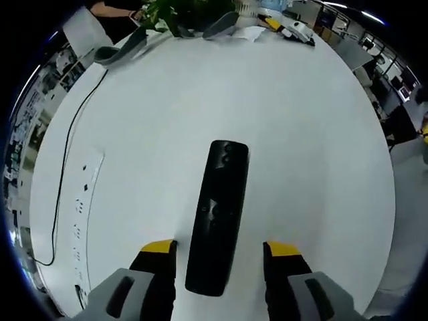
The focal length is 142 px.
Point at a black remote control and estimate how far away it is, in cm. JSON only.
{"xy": [217, 216], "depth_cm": 11.5}
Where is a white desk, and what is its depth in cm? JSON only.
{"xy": [314, 160], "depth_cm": 14.2}
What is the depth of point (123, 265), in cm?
10.9
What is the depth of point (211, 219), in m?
0.114
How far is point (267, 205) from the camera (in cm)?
12.9
